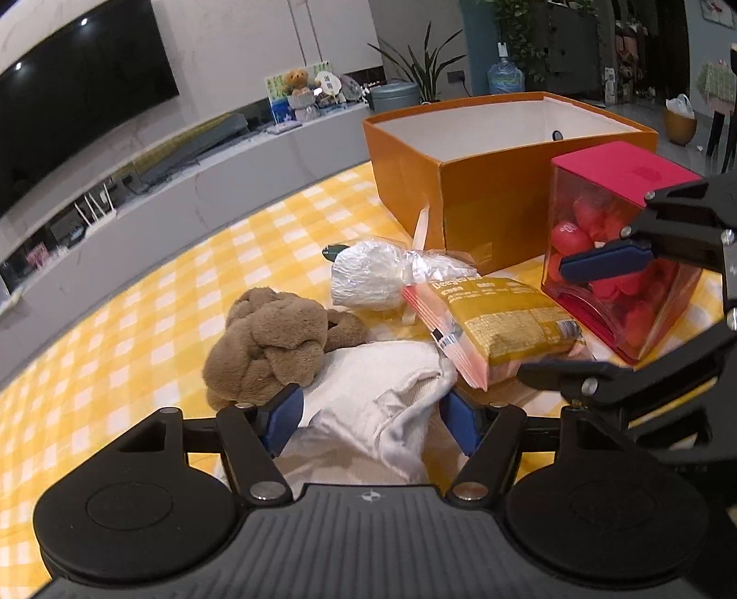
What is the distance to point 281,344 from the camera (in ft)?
0.600

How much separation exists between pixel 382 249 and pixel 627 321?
0.183 meters

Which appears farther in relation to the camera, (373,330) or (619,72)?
(619,72)

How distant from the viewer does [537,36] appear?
5.577 feet

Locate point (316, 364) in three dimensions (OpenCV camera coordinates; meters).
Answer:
(-0.029, 0.036, 0.188)

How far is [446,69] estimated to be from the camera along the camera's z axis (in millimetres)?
1899

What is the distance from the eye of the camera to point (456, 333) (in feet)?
0.581

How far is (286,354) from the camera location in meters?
0.184

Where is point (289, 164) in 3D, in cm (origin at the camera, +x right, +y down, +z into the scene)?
(-38.0, -65.2, 154.7)

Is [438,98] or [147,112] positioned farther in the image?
[438,98]

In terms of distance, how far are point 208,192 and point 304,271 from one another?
4.394ft

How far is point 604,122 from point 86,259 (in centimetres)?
183.0

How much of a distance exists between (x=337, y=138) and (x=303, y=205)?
131.8cm

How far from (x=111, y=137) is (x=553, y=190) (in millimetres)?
1820

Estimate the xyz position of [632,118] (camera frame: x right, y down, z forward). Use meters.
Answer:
(2.119, -1.472, 1.868)

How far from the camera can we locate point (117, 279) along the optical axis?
1.336 m

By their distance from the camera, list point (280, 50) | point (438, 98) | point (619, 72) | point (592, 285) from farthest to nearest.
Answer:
point (619, 72) > point (438, 98) > point (280, 50) > point (592, 285)

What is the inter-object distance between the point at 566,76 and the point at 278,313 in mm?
2987

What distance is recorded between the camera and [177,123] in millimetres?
1345

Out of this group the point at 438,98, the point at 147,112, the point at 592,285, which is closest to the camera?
the point at 592,285

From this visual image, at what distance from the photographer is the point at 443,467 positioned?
17.6cm

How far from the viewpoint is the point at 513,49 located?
6.153 ft

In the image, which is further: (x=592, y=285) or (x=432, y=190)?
(x=432, y=190)
